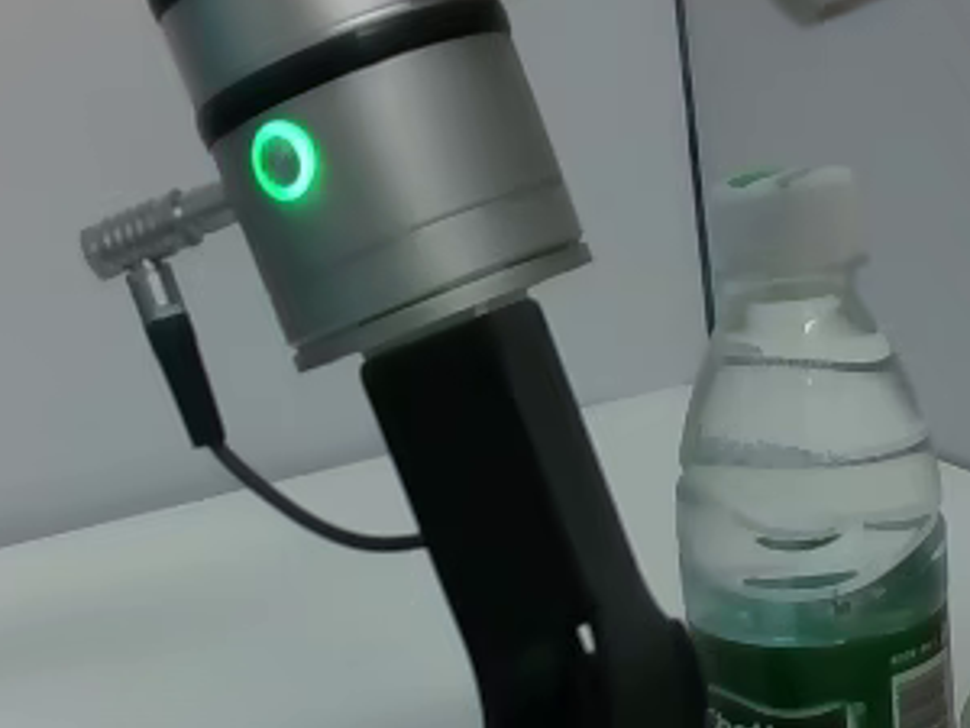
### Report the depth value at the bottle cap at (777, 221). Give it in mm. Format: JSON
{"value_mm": 405}

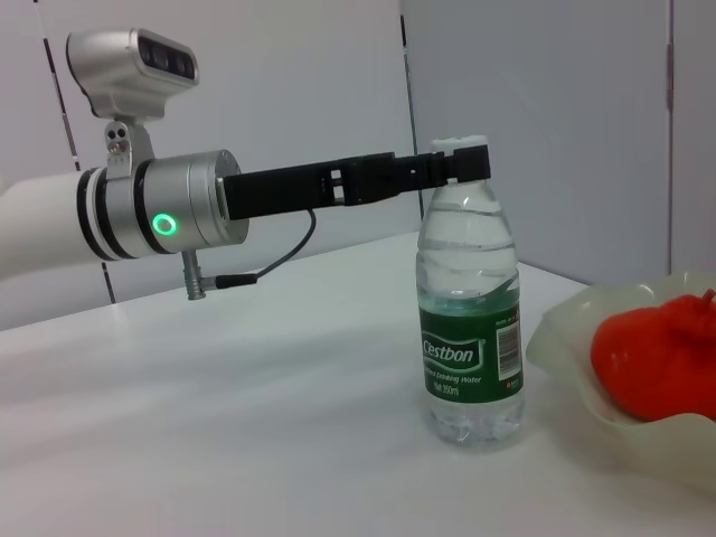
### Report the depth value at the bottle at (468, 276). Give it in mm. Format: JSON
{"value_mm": 379}

